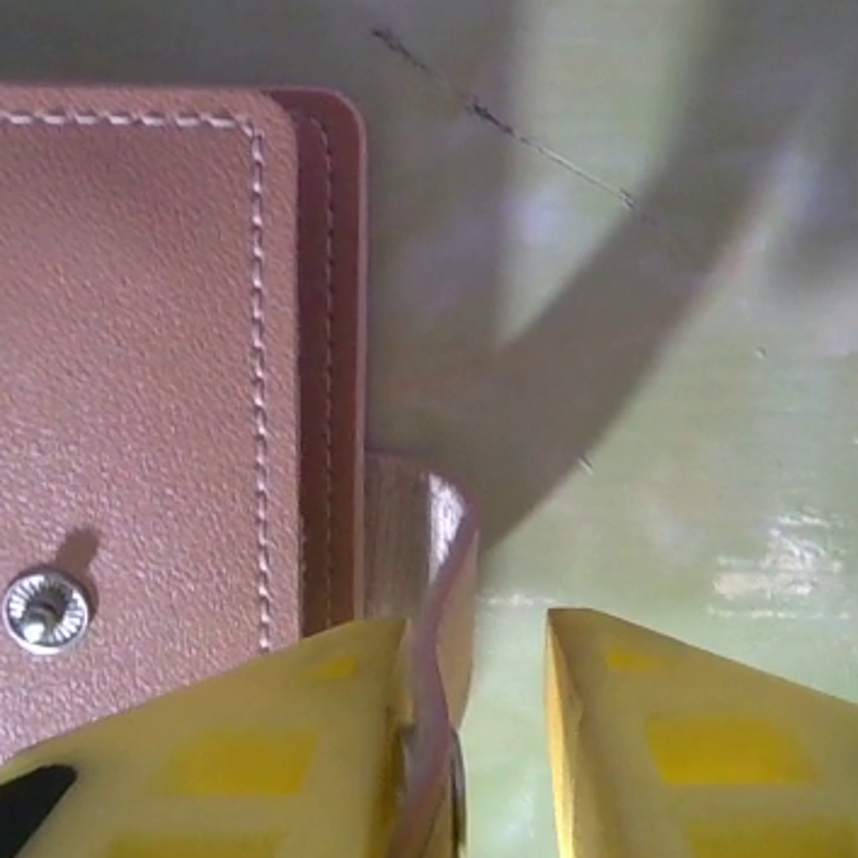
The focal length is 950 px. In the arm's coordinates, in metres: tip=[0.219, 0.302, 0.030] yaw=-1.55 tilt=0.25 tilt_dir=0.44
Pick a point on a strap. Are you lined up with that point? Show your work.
Strap: at (435, 607)
Going straight down, the gripper lands at: (493, 577)
Error right in the picture: about -0.006 m
Error up in the picture: about -0.001 m
Picture right, in the arm's axes = (cos(yaw), sin(yaw)) = (cos(-1.55), sin(-1.55)) = (0.021, -1.000)
Picture up, in the arm's axes = (-sin(yaw), cos(yaw)) = (1.000, 0.021)
Move = error right * picture right + error up * picture up = -0.006 * (0.021, -1.000) + (-0.001) * (1.000, 0.021) = (-0.001, 0.006) m
New position = tip + move = (0.219, 0.302) + (-0.001, 0.006) = (0.218, 0.308) m
Length of the move = sqrt((-0.001)^2 + 0.006^2) = 0.006 m
Lined up (within 0.02 m)? 0.006 < 0.02, so yes
